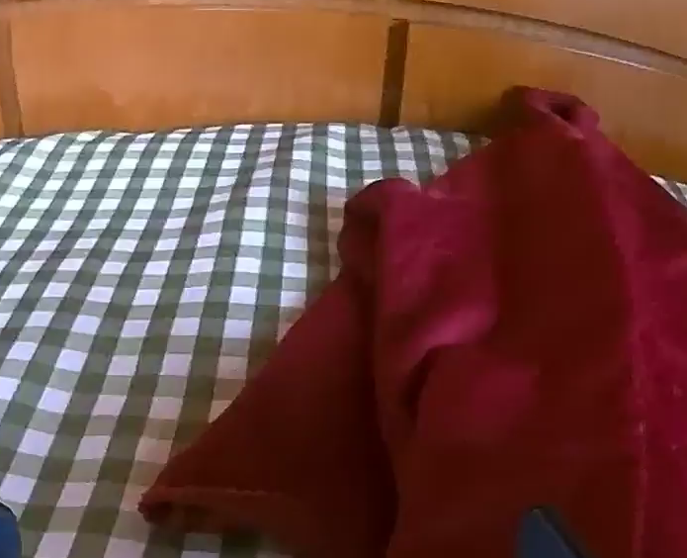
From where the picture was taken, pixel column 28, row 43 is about 57 centimetres away.
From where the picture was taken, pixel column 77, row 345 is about 34 centimetres away.
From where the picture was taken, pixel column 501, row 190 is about 48 centimetres away.
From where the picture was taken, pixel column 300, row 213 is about 49 centimetres away.
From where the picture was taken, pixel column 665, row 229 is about 49 centimetres away.
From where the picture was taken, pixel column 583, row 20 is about 58 centimetres away.
